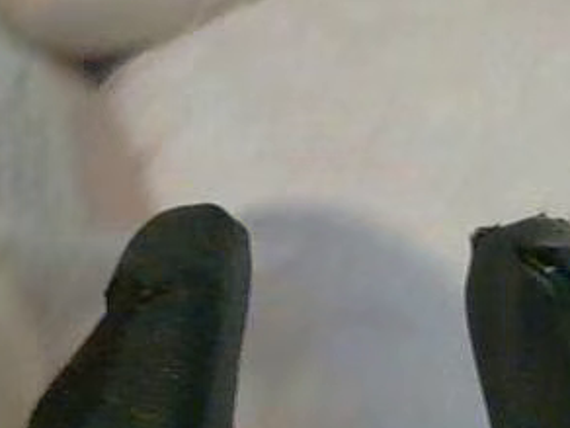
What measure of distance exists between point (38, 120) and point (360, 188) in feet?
0.86

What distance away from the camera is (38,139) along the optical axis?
602 millimetres

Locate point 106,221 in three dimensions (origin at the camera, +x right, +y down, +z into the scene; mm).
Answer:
(-133, 6, 600)

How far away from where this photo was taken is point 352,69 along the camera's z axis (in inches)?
30.92

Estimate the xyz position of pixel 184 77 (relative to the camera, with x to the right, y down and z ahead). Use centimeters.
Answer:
(-11.9, -16.1, 94.3)

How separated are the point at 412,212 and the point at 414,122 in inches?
4.71

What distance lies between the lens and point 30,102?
2.164 ft

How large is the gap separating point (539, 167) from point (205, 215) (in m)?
0.50

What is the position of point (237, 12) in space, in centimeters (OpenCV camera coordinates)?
(-6.0, -25.3, 100.4)

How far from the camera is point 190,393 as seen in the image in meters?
0.07

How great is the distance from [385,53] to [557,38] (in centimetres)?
17.0

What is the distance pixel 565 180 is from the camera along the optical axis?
1.768 feet

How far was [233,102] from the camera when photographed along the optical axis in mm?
839

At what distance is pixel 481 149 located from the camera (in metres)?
0.60

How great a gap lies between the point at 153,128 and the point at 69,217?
36.0cm

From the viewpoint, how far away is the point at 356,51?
809 millimetres

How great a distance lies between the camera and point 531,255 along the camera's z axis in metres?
0.09

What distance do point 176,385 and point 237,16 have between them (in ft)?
3.21
